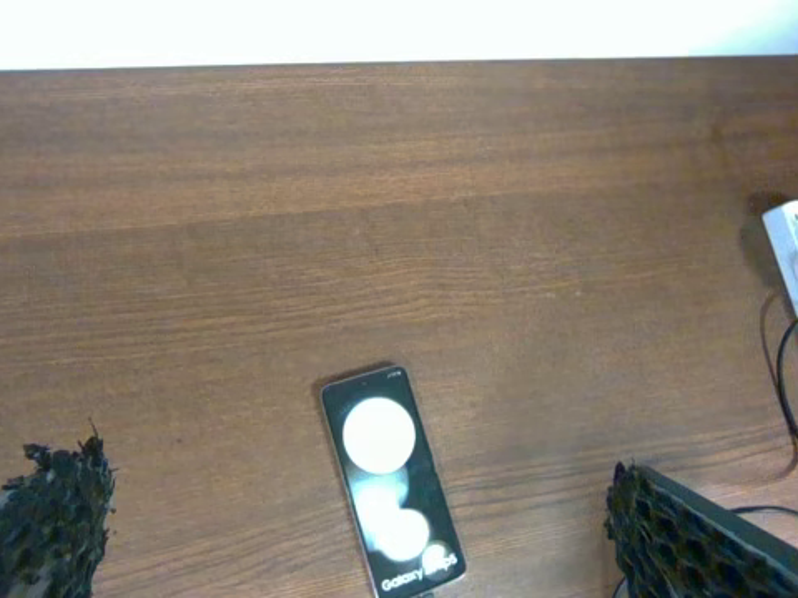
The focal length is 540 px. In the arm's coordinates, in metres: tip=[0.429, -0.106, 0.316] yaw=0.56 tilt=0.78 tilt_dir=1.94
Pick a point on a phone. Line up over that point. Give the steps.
Phone: at (411, 548)
Spot straight below the gripper: (285, 473)
Gap right in the image ≈ 0.096 m
Gap up in the image ≈ -0.054 m
Image right, in the arm's axes = (cos(yaw), sin(yaw)) = (cos(0.56), sin(0.56)) = (0.847, 0.531)
Image up, in the arm's axes = (-sin(yaw), cos(yaw)) = (-0.531, 0.847)
Move = gap right * image right + gap up * image up = 0.096 * (0.847, 0.531) + (-0.054) * (-0.531, 0.847) = (0.110, 0.005) m
Target = tip + move = (0.429, -0.106) + (0.110, 0.005) = (0.539, -0.101) m
Length of the move = sqrt(0.110^2 + 0.005^2) = 0.110 m
Lined up already (within 0.02 m)? 0.110 >= 0.02, so no
